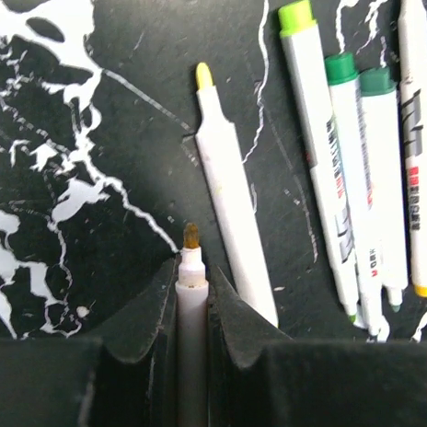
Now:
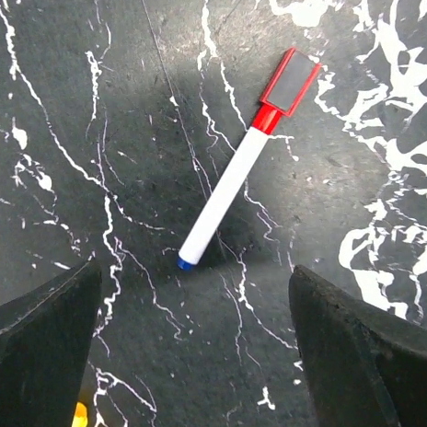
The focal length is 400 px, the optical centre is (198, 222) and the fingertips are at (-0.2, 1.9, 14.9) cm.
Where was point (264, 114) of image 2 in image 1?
out of view
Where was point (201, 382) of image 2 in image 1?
out of view
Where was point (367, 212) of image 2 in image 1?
out of view
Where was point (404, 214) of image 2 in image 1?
[27, 122]
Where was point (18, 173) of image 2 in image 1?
out of view
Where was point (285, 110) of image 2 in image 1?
out of view
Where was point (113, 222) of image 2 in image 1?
out of view
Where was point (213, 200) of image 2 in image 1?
out of view
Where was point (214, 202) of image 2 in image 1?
out of view
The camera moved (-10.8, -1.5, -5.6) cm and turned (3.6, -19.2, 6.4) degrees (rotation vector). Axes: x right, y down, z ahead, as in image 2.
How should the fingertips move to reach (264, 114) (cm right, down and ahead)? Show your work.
In image 1: out of view, so can't triangulate
Estimated depth ≈ 16.3 cm
Right of the camera = (x - centre x) * depth / focal length = (264 - 198) * 16.3 / 400 = 2.7 cm
Down from the camera = (y - centre y) * depth / focal length = (114 - 222) * 16.3 / 400 = -4.4 cm
Offset = (right, down, depth) - fingertips = (2.7, -4.4, 16.3) - (-0.2, 1.9, 14.9) = (2.9, -6.3, 1.4) cm
Between the fingers? no
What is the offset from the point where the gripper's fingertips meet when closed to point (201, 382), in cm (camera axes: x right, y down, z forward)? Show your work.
In image 1: out of view, so can't triangulate
Estimated depth ≈ 21.7 cm
Right of the camera = (x - centre x) * depth / focal length = (201 - 198) * 21.7 / 400 = 0.2 cm
Down from the camera = (y - centre y) * depth / focal length = (382 - 222) * 21.7 / 400 = 8.7 cm
Offset = (right, down, depth) - fingertips = (0.2, 8.7, 21.7) - (-0.2, 1.9, 14.9) = (0.4, 6.8, 6.8) cm
Between the fingers? no
